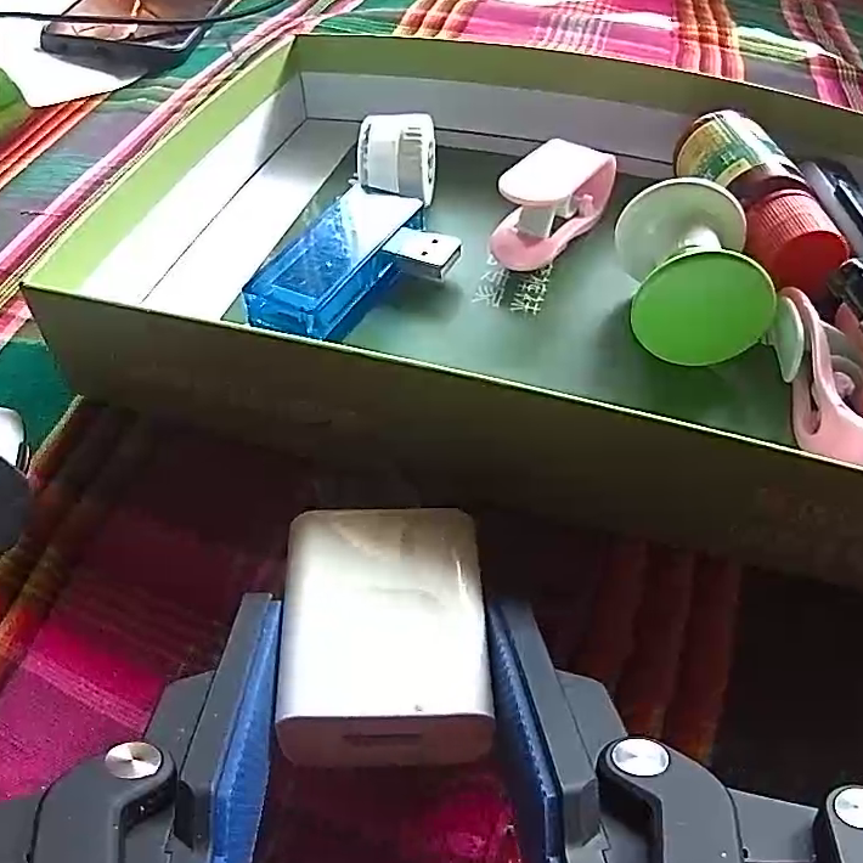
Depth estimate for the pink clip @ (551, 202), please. 16.8 cm
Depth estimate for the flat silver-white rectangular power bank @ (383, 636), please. 10.7 cm
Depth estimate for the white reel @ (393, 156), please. 19.1 cm
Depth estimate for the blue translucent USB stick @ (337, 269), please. 17.2 cm
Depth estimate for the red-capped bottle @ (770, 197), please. 16.0 cm
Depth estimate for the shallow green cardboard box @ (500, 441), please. 12.7 cm
